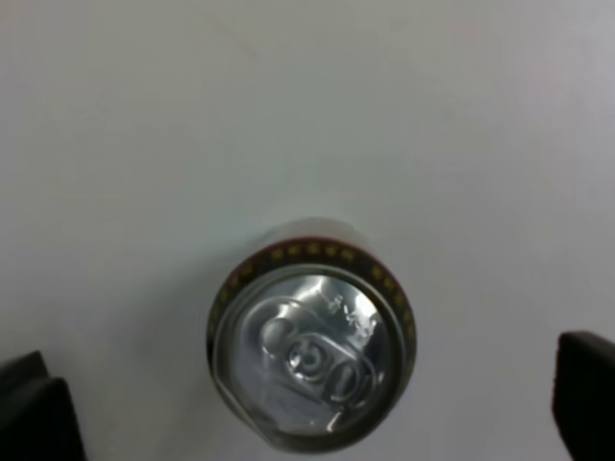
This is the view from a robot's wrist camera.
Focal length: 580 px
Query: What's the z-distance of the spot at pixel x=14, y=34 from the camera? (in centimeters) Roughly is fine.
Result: 28 cm
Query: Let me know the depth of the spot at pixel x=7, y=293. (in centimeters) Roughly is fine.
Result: 29 cm
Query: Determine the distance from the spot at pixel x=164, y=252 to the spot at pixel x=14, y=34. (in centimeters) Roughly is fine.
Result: 12 cm
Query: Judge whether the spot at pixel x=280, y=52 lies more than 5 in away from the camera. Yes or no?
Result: Yes
